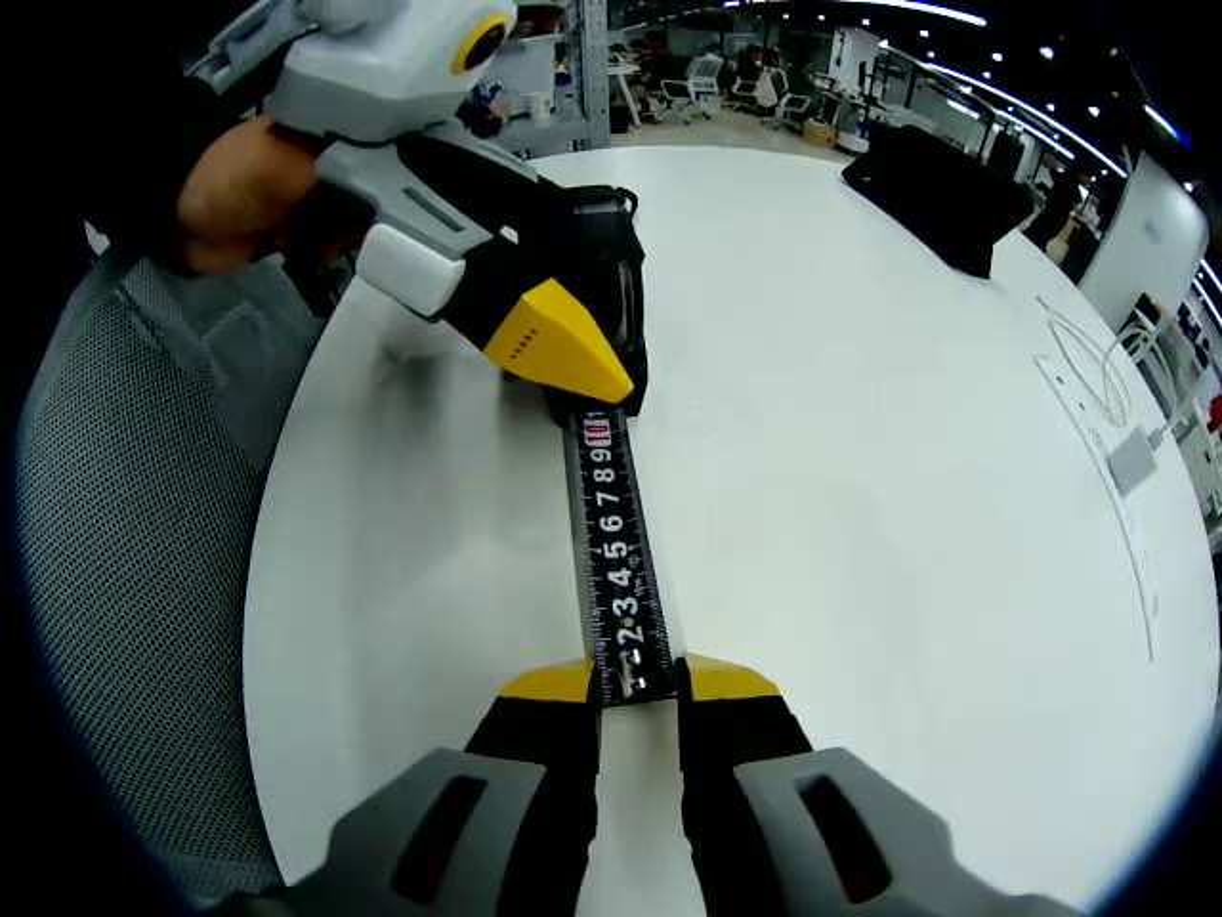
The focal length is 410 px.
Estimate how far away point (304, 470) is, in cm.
16.9
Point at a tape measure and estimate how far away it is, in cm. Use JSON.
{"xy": [625, 621], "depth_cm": 11.8}
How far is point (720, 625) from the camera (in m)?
0.13
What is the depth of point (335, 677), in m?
0.12
